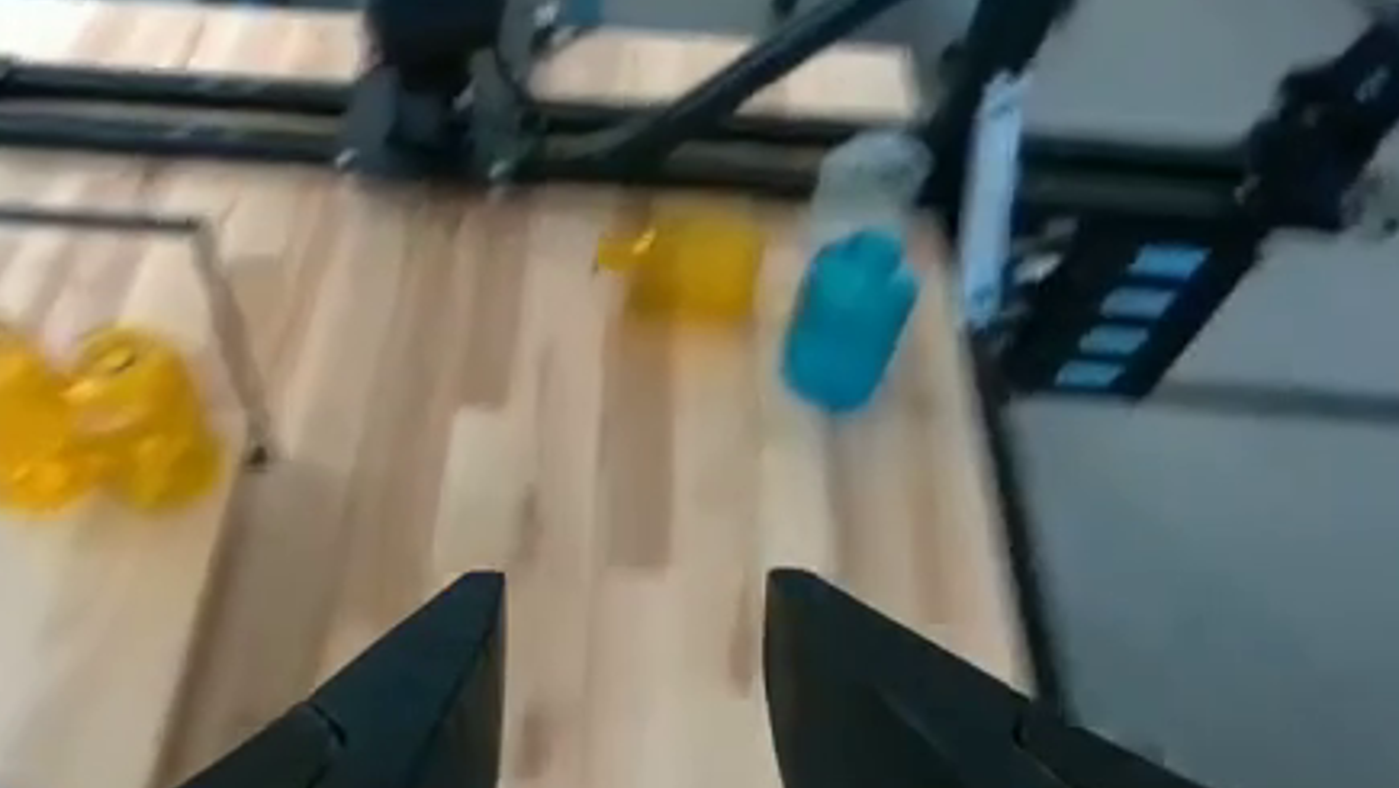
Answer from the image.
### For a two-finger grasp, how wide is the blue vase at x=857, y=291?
About 6.0 cm.

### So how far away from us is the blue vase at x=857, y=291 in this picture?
57.7 cm from the camera.

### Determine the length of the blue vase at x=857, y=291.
Looks like 10.9 cm.

